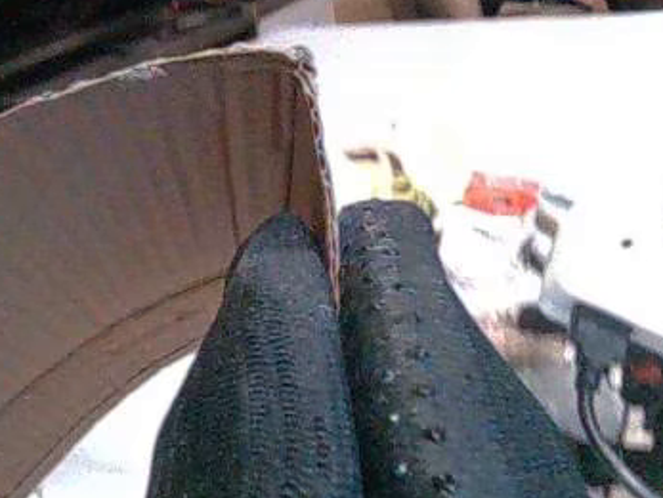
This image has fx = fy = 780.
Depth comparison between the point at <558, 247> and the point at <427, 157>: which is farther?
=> point at <427, 157>
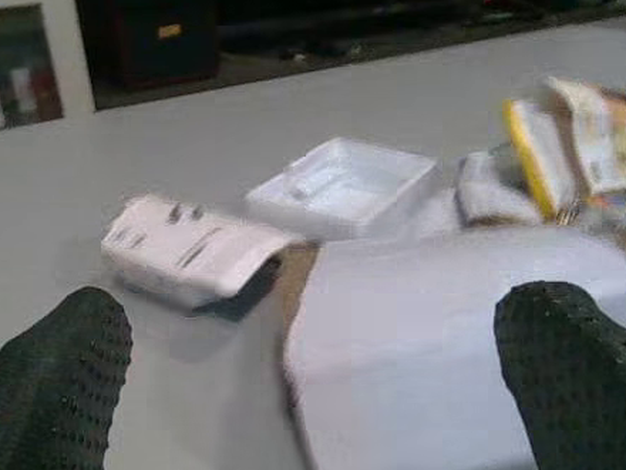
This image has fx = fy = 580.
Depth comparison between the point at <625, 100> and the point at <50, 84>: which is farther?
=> point at <50, 84>
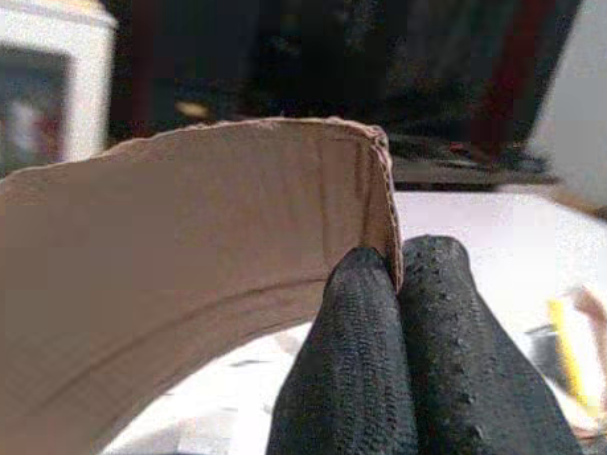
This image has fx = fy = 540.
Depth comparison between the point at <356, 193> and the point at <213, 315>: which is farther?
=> point at <213, 315>
